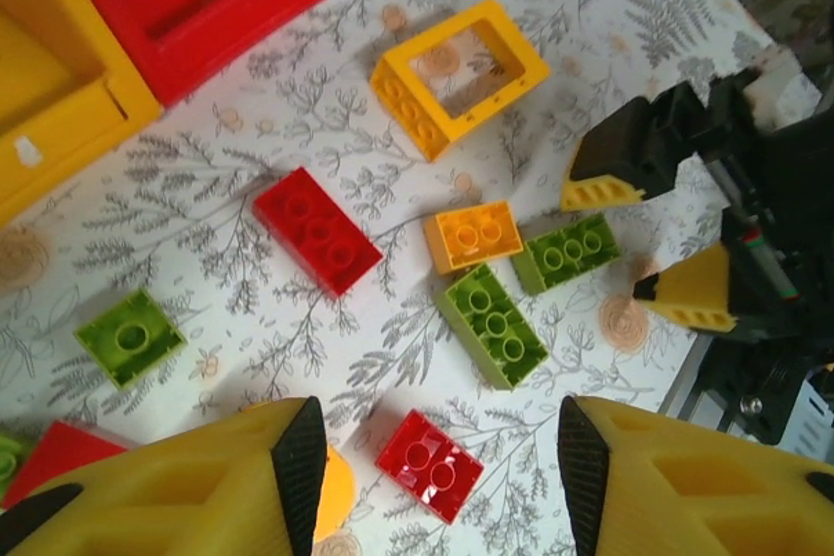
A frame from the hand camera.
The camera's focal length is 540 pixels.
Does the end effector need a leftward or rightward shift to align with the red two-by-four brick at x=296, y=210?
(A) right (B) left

B

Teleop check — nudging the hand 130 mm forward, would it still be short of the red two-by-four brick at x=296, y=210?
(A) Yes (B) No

A

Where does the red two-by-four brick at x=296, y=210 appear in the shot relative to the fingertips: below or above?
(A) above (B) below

A

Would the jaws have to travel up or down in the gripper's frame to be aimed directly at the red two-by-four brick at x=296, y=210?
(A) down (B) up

A

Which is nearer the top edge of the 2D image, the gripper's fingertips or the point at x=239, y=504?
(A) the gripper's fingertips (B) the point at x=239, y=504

A

